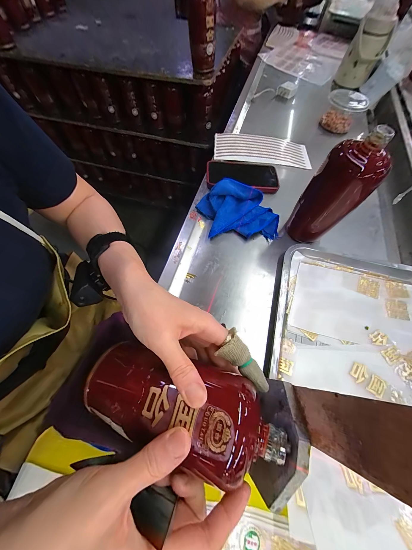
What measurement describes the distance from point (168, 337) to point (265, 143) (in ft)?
1.914

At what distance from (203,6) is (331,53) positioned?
2.620 ft

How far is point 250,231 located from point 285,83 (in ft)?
2.359

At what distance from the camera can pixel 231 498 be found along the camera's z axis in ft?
0.508

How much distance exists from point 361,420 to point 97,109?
1268mm

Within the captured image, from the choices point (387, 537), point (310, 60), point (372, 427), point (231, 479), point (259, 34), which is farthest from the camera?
point (259, 34)

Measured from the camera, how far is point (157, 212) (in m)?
1.275

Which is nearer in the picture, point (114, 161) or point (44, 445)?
point (44, 445)

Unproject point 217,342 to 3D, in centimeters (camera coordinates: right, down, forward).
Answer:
(1.1, 6.7, 19.4)

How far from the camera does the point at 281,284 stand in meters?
0.333

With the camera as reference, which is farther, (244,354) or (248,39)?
(248,39)

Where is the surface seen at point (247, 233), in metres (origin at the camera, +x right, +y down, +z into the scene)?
(0.083, -0.082, 0.387)

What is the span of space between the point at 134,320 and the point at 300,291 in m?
0.290

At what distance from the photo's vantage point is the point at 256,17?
0.922 m

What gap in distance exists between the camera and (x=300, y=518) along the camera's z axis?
20.4 centimetres

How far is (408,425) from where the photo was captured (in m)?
0.094

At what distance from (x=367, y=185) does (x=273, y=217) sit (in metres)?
0.147

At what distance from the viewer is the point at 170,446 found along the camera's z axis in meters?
0.141

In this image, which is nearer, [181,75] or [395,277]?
[395,277]

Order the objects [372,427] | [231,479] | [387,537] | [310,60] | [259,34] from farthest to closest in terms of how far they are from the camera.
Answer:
1. [259,34]
2. [310,60]
3. [387,537]
4. [231,479]
5. [372,427]

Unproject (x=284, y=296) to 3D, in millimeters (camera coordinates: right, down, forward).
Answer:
(132, 36, 328)

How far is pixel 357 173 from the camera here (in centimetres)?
26.8

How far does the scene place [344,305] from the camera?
1.102ft
